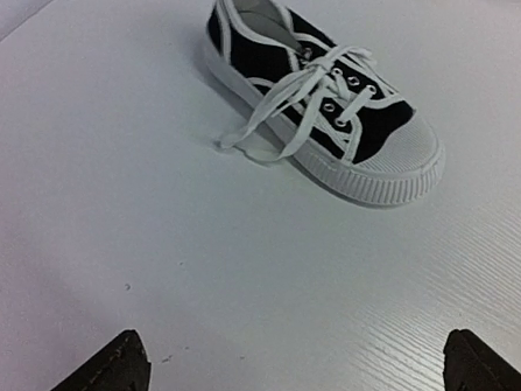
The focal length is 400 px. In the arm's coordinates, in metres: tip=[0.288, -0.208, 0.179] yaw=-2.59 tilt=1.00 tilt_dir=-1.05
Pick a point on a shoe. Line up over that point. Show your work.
Shoe: at (328, 112)
Spot straight below the gripper: (286, 369)
Offset right in the picture ≈ 0.029 m
Offset up in the picture ≈ 0.182 m
Picture right, in the arm's axes = (cos(yaw), sin(yaw)) = (cos(-2.59), sin(-2.59)) = (-0.852, -0.524)
Picture up, in the arm's axes = (-sin(yaw), cos(yaw)) = (0.524, -0.852)
Move = offset right × picture right + offset up × picture up = 0.029 × (-0.852, -0.524) + 0.182 × (0.524, -0.852) = (0.071, -0.170) m
Target = tip + move = (0.288, -0.208) + (0.071, -0.170) = (0.359, -0.378) m
Distance to move = √(0.071² + (-0.170)²) = 0.184 m
Lined up before the move (within 0.02 m)? 0.184 ≥ 0.02, so no
